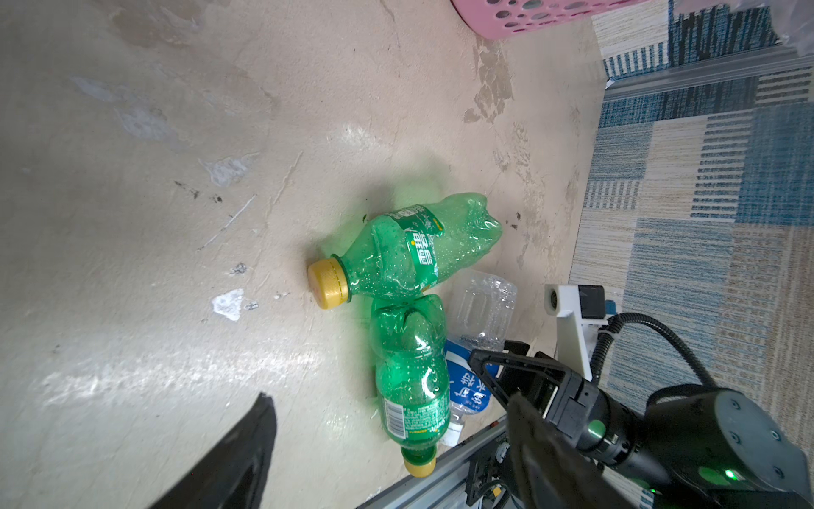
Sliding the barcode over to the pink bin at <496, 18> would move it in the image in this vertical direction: up.
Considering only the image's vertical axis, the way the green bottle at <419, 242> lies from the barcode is up.
